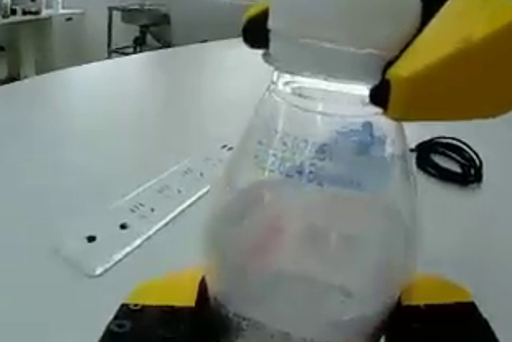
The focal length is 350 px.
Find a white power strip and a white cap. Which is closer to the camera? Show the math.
White power strip: pixel (101, 243), depth ≈ 23.8 cm
White cap: pixel (337, 23), depth ≈ 6.3 cm
Comparison: 6.3 < 23.8
Closer: white cap
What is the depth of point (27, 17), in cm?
216.5
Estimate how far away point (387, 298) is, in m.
0.077
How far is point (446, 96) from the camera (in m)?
0.067
